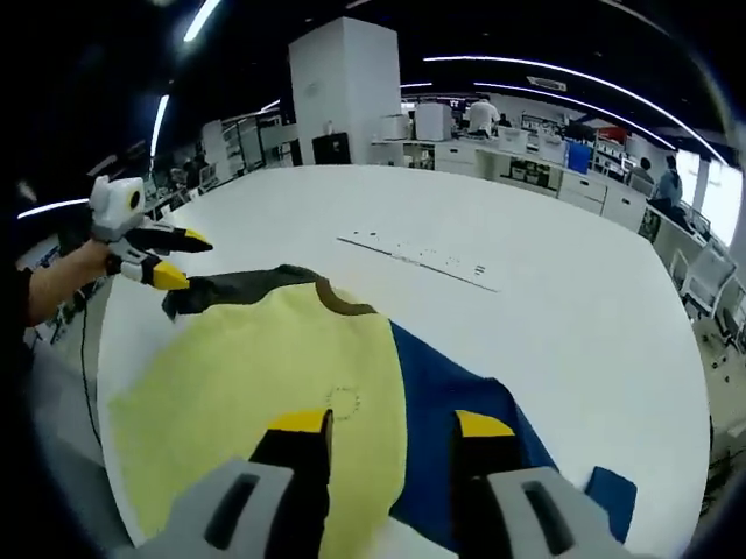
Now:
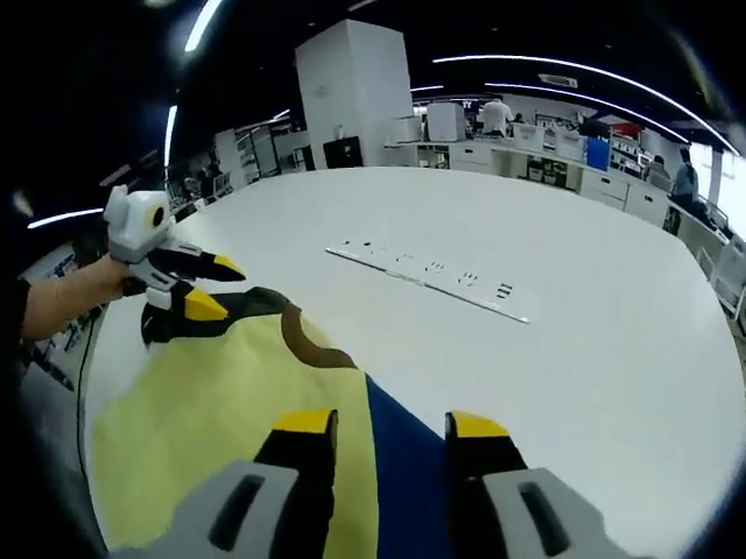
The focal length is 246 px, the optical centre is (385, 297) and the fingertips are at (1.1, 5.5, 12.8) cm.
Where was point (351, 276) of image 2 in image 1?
[363, 258]
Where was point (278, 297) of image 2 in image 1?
[304, 271]
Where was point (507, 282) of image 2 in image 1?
[482, 264]
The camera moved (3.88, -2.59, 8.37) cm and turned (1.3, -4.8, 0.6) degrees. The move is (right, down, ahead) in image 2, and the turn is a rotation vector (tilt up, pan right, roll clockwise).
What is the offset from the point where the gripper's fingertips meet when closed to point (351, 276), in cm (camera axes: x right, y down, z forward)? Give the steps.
In image 1: (363, 258)
Lens distortion: small
Without the rotation = (363, 258) rotated by (-1.3, 4.8, -0.6) degrees = (383, 264)
Shift in x = 383 - 351 = 32 px
Pixels from centre = 383 - 385 = -2 px
Depth = (focal length * move right - pixels from centre * move ahead) / shift = (246 * 3.88 - (-2) * 8.37) / 32 = (954.48 - (-16.74)) / 32 = 971.22 / 32 = 30.4 cm
Right of the camera = (x - centre x) * depth / focal length = (351 - 385) * 30.4 / 246 = -4.2 cm
Down from the camera = (y - centre y) * depth / focal length = (276 - 297) * 30.4 / 246 = -2.6 cm
From the fingertips = (right, down, depth) - fingertips = (-4.2, -2.6, 30.4) - (1.1, 5.5, 12.8) = (-5.3, -8.1, 17.6) cm
Between the fingers? no
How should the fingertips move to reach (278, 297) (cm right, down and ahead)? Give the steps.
In image 1: (304, 271)
Lens distortion: too large to triangulate
Estimated depth ~ 25.3 cm
Right of the camera ~ -11.8 cm
Down from the camera ~ 0.0 cm
From the fingertips = (right, down, depth) - fingertips = (-11.8, 0.0, 25.3) - (1.1, 5.5, 12.8) = (-12.9, -5.5, 12.5) cm
Between the fingers? no
